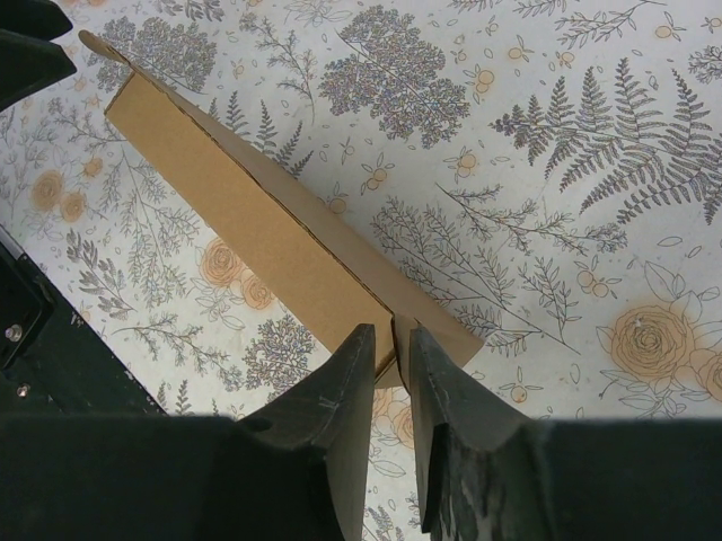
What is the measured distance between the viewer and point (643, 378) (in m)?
0.253

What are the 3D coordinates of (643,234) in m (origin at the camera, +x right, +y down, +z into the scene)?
(0.161, -0.020, 0.267)

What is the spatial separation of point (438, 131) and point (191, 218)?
0.204m

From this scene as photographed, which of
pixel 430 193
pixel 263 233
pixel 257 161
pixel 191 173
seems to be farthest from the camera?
pixel 430 193

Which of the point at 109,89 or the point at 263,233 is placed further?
the point at 109,89

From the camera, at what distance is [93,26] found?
48.9 cm

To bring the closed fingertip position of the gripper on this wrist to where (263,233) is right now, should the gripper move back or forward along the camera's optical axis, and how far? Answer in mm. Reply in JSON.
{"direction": "forward", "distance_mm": 53}

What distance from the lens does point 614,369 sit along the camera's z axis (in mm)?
259

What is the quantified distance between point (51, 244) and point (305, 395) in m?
0.447

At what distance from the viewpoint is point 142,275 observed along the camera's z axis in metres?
0.401

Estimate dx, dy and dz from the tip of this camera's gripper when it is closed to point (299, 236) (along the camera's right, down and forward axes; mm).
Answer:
(-33, -33, 44)

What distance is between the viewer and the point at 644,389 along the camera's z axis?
0.252 meters

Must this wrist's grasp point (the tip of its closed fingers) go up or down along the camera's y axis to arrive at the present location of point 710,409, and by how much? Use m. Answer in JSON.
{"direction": "down", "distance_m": 0.052}

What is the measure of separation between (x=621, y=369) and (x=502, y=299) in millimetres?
76

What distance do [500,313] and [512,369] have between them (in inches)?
1.31

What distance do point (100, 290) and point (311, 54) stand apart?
25.6 cm

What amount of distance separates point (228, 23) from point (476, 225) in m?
0.284

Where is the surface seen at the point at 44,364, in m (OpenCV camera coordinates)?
(-0.262, 0.078, 0.420)

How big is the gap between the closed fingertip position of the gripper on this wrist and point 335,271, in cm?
4.4

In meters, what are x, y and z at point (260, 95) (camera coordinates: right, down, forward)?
(-0.079, -0.139, 0.393)

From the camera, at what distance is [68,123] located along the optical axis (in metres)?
0.473

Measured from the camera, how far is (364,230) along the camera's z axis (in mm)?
334

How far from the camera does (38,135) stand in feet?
1.594

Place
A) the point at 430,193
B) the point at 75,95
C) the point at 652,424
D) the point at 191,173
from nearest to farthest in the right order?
the point at 652,424
the point at 191,173
the point at 430,193
the point at 75,95

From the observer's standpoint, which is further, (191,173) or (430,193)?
(430,193)

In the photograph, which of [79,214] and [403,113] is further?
[79,214]

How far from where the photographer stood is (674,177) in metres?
0.266
